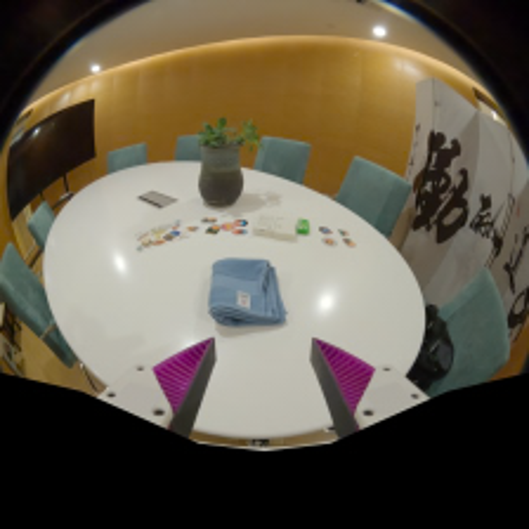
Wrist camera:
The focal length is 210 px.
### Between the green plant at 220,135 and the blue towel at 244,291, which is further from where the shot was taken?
The green plant.

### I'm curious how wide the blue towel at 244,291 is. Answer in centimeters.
About 16.0 centimeters.

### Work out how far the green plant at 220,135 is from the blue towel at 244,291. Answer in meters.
About 0.641 meters.

